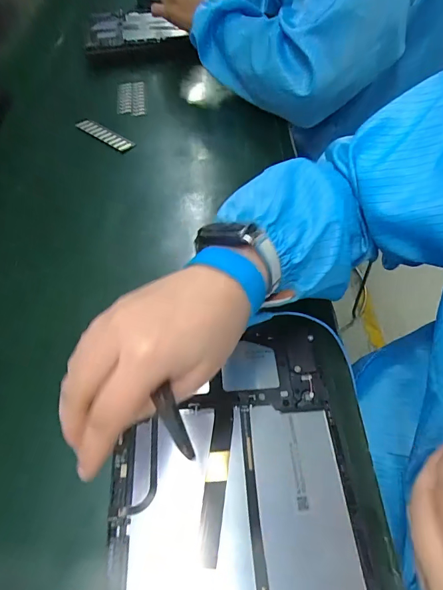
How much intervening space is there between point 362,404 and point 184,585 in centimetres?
24.9

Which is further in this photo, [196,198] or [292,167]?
[196,198]

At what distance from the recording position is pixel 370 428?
37.4cm

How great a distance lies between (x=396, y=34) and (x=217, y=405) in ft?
1.66

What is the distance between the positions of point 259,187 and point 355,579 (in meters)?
0.24

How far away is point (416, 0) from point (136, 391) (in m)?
0.57

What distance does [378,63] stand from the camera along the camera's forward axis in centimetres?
46.9

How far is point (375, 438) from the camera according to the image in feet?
1.19

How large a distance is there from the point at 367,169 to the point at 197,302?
16.6cm

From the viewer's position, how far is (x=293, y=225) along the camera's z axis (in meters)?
0.26

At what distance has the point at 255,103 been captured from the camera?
53.2cm

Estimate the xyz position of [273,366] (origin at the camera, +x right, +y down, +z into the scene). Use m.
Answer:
(0.040, 0.054, 0.289)

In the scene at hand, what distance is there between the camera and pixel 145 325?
0.20 m

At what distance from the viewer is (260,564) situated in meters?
0.22

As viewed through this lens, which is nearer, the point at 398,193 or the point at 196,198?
the point at 398,193

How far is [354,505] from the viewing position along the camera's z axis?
9.30 inches

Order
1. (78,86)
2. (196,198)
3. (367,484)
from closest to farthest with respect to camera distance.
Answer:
(367,484) < (196,198) < (78,86)

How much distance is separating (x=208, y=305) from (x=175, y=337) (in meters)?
0.03

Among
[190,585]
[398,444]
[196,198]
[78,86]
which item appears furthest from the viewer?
[78,86]

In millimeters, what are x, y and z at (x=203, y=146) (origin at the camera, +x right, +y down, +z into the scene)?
(-24, -202, 517)

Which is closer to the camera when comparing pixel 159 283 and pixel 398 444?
pixel 159 283

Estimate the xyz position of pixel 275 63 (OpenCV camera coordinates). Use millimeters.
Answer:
(65, -280, 461)

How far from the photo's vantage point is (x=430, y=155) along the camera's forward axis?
24.7 cm
